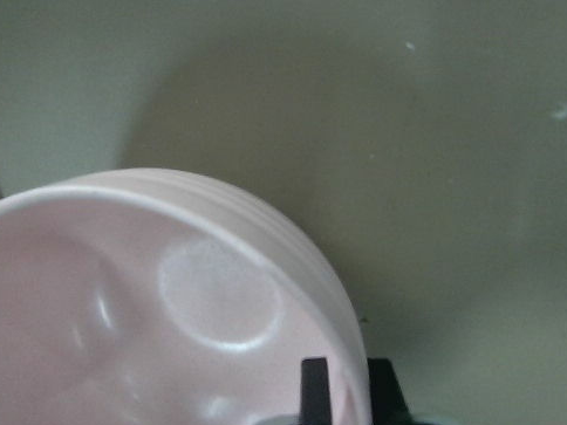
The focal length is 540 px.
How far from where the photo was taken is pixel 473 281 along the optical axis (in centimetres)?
15.8

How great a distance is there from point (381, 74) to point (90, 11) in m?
0.084

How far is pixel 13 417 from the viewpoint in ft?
0.533

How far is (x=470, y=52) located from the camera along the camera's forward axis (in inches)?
5.18

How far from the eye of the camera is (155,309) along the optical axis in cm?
18.6

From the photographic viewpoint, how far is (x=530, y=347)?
16.2 centimetres

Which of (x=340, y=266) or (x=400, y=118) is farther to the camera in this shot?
(x=340, y=266)

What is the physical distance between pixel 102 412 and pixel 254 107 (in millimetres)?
110

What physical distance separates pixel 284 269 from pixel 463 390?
98 millimetres

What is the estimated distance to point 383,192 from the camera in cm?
15.4

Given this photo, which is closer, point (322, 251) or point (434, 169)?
point (434, 169)

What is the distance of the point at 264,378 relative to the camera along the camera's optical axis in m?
0.185

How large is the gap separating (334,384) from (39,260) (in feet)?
0.304

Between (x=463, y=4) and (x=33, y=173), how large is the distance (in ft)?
0.473

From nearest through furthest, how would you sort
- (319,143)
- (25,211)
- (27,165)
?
(25,211) → (319,143) → (27,165)

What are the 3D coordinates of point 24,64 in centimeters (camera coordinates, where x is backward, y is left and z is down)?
(-16.8, 7.9, -4.5)

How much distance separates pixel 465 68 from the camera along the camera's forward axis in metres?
0.134

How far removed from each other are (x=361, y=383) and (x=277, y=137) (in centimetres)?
7.1

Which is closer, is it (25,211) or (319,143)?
(25,211)

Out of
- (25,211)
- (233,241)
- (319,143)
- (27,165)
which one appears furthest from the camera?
(27,165)

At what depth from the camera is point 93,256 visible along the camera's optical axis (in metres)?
0.172

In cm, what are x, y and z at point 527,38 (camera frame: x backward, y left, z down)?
(-12.7, -5.8, -4.2)

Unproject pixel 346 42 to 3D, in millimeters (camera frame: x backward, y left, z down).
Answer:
(-139, -16, -44)
